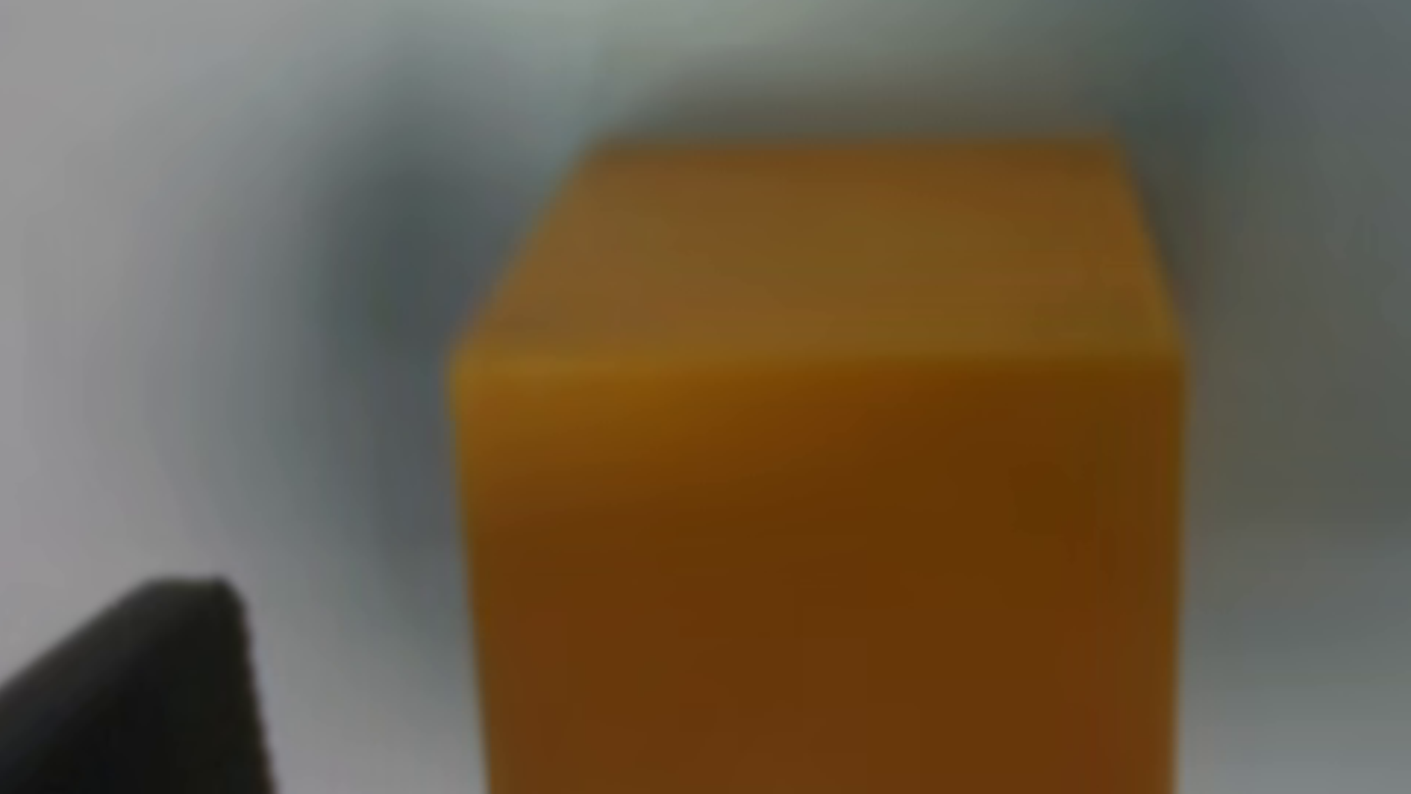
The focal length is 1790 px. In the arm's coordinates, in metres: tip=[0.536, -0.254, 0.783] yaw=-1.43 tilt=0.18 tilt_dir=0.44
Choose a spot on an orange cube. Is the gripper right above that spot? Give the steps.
Orange cube: at (824, 454)
Spot straight below the gripper: (910, 633)
Gap right in the image ≈ -0.006 m
Gap up in the image ≈ 0.015 m
Image right, in the arm's axes = (cos(yaw), sin(yaw)) = (cos(-1.43), sin(-1.43)) = (0.140, -0.990)
Image up, in the arm's axes = (-sin(yaw), cos(yaw)) = (0.990, 0.140)
Move = gap right × image right + gap up × image up = -0.006 × (0.140, -0.990) + 0.015 × (0.990, 0.140) = (0.014, 0.008) m
Goal = tip + move = (0.536, -0.254) + (0.014, 0.008) = (0.550, -0.246) m
Length of the move = √(0.014² + 0.008²) = 0.016 m
Lined up (within 0.02 m)? 0.016 < 0.02, so yes
